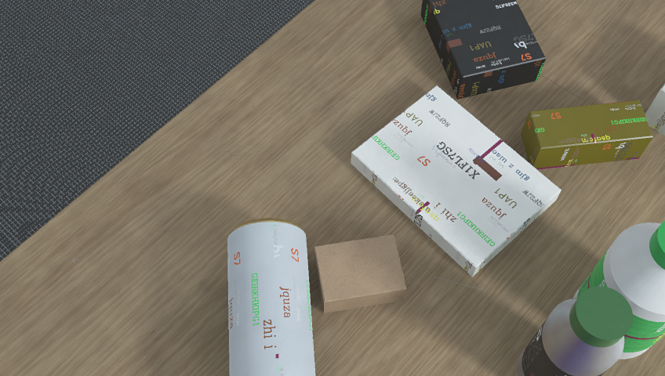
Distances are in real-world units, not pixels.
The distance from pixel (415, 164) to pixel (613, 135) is 5.7 inches.
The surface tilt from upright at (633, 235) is 34 deg.
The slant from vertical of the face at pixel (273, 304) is 82 deg.
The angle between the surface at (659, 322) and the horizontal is 90 deg.
